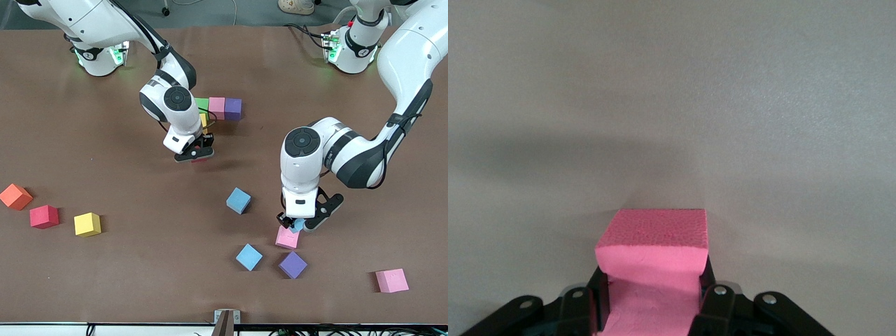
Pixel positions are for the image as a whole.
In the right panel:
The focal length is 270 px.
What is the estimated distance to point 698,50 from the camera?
17.1 cm

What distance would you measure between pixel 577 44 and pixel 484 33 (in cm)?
6.1

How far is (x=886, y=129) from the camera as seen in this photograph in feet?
0.57

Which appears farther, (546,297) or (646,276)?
(546,297)

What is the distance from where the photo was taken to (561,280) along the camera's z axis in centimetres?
19.5

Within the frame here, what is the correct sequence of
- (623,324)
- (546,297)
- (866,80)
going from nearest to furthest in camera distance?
(623,324) < (866,80) < (546,297)

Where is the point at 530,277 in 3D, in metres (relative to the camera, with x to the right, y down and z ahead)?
(-0.104, 0.079, 0.195)

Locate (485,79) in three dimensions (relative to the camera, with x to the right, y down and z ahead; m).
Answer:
(-0.124, -0.059, 0.177)

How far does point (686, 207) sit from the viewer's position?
185mm

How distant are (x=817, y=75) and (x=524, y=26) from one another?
190 mm

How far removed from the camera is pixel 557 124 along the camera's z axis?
0.18 m

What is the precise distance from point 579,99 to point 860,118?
7.20 inches

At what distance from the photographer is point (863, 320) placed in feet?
0.62

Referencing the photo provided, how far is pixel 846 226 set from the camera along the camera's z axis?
0.18 meters

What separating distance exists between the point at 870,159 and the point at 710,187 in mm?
106

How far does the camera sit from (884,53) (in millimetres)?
168

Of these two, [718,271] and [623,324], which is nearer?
[623,324]
